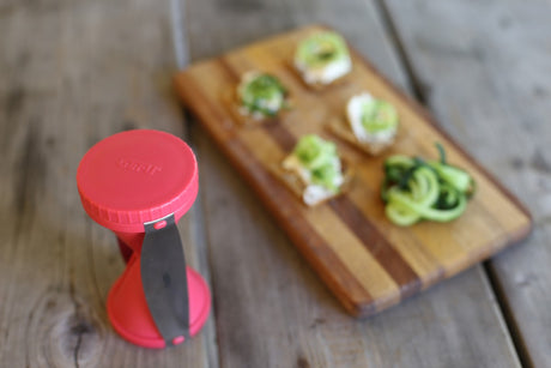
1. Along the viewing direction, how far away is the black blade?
approx. 20.3 inches
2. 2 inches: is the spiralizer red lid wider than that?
yes
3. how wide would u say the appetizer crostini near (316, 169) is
approx. 2.0 inches
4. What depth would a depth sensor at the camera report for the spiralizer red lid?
approx. 18.3 inches
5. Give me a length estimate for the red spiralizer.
approx. 4.9 inches
